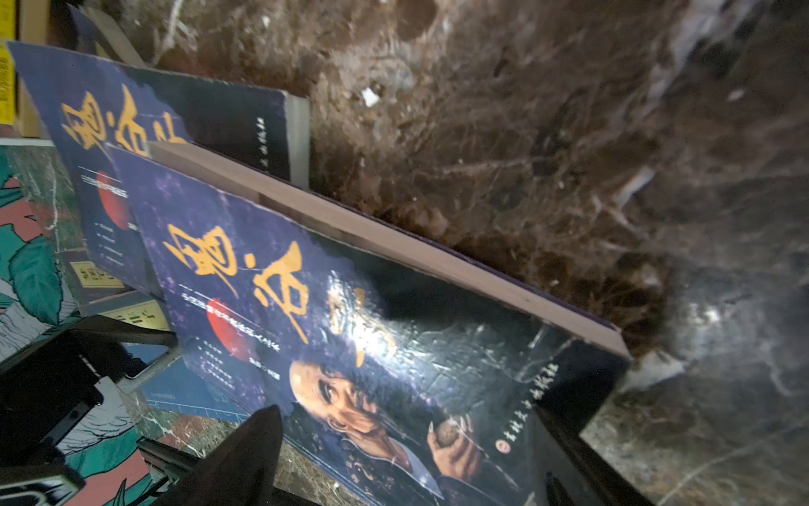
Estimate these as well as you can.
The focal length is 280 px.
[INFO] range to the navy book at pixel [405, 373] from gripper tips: 20 millimeters
